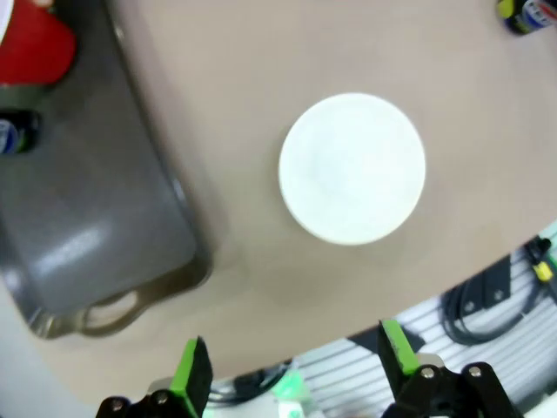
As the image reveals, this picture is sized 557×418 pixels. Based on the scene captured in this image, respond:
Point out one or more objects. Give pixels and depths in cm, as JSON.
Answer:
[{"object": "white bowl", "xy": [352, 168], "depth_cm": 25.1}, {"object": "red cup", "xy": [30, 39], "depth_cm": 16.8}, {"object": "Pepsi can", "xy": [13, 136], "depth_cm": 23.6}]

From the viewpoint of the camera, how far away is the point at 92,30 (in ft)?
0.780

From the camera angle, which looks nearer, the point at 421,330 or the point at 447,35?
the point at 447,35

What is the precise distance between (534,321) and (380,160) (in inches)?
21.96

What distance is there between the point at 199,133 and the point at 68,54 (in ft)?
0.531

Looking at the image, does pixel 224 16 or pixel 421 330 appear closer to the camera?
pixel 224 16

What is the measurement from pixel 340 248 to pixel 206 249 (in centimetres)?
12.9

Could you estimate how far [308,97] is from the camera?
0.271 m

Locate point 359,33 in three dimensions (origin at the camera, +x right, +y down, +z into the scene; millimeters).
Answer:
(85, -176, 262)

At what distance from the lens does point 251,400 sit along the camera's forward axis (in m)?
0.462

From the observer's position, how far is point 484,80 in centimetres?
27.9

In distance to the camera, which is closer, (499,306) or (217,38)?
(217,38)

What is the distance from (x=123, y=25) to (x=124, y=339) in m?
0.327

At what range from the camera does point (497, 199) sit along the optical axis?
30.9 cm

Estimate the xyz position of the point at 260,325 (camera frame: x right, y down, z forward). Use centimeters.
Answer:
(-1.2, 11.4, 31.5)

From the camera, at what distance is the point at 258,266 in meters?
0.301

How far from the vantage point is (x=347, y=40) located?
0.863 ft

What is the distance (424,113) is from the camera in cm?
28.3
